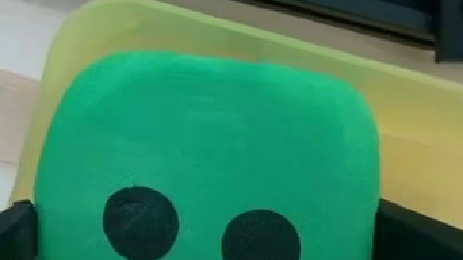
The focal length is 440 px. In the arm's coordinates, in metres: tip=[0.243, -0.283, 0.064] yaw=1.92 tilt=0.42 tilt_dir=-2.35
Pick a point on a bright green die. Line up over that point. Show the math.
Bright green die: at (203, 241)
Spot straight below the gripper: (211, 227)
Error right in the image ~ 0.000 m
Error up in the image ~ -0.001 m
Image right, in the arm's axes = (cos(yaw), sin(yaw)) = (cos(1.92), sin(1.92)) = (-0.342, 0.940)
Image up, in the arm's axes = (-sin(yaw), cos(yaw)) = (-0.940, -0.342)
Move = error right * image right + error up * image up = 0.000 * (-0.342, 0.940) + (-0.001) * (-0.940, -0.342) = (0.001, 0.000) m
Goal = tip + move = (0.243, -0.283) + (0.001, 0.000) = (0.244, -0.283) m
Distance to move = sqrt(0.001**2 + 0.000**2) = 0.001 m
Lined up already (within 0.02 m)? 0.001 < 0.02, so yes
